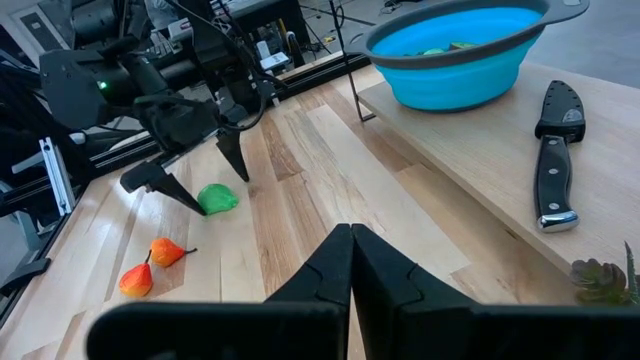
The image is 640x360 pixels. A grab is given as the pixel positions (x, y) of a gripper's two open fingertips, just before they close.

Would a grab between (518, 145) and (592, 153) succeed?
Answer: Yes

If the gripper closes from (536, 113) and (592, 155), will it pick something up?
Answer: No

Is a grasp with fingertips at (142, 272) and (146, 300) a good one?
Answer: Yes

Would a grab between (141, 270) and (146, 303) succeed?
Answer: Yes

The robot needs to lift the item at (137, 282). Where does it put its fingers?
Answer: [[114, 299], [169, 269]]

